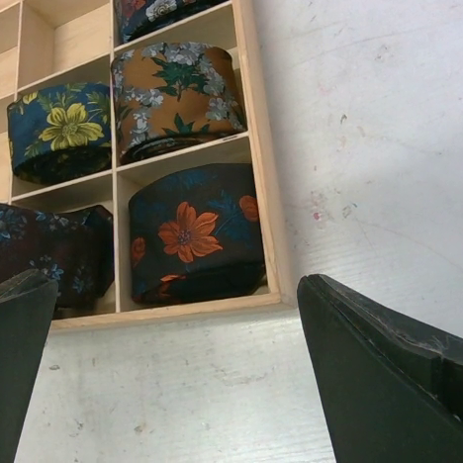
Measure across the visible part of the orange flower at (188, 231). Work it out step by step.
Actual span ≈ 3.6 cm
Endpoints: (163, 240), (215, 222)
Span in pixels = √((215 − 163)² + (240 − 222)²) = 55 px
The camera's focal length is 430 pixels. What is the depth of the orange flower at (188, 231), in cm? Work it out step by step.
Distance = focal length × actual span / span in pixels = 430 × 3.6 / 55 = 28.1 cm
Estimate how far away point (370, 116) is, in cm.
30.1
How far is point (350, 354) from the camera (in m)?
0.104
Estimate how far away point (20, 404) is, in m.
0.120
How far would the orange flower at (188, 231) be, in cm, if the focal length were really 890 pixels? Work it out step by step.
Distance = focal length × actual span / span in pixels = 890 × 3.6 / 55 = 58.3 cm
